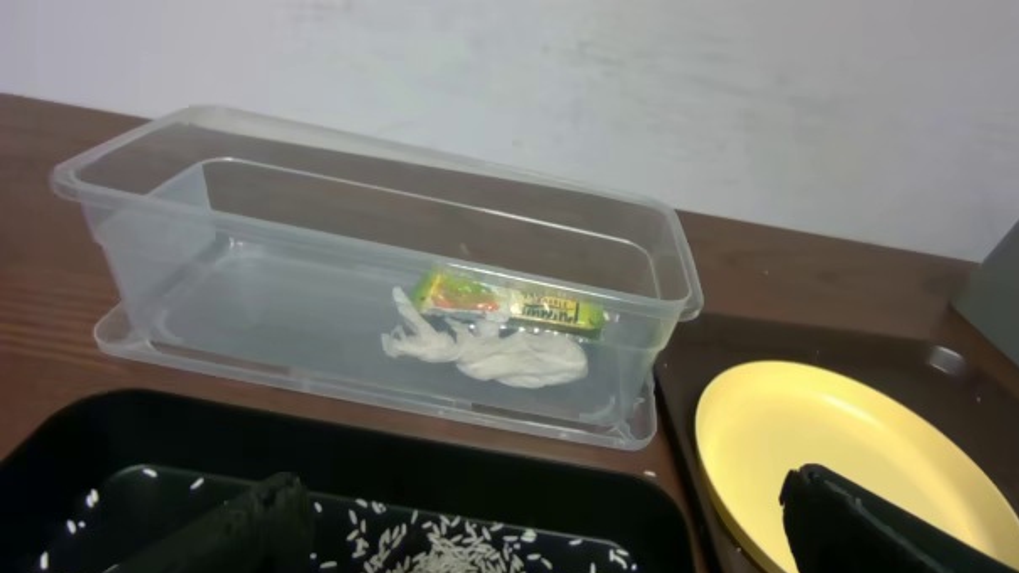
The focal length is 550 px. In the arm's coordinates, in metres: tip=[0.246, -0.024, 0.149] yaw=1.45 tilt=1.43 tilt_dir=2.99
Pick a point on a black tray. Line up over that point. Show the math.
Black tray: pixel (122, 435)
Where the gripper would land: below the picture
Error right in the picture ~ -0.157 m
Error up in the picture ~ 0.102 m
Picture right, in the arm's axes = (cos(yaw), sin(yaw)) = (cos(1.45), sin(1.45)) = (0.121, 0.993)
Picture up, in the arm's axes = (-sin(yaw), cos(yaw)) = (-0.993, 0.121)
Move = error right * picture right + error up * picture up = -0.157 * (0.121, 0.993) + 0.102 * (-0.993, 0.121) = (-0.120, -0.144) m
Target = tip + move = (0.246, -0.024) + (-0.120, -0.144) = (0.126, -0.168) m
Length of the move = sqrt((-0.120)**2 + (-0.144)**2) = 0.187 m
Lined up before moving (within 0.02 m)? 0.187 >= 0.02, so no
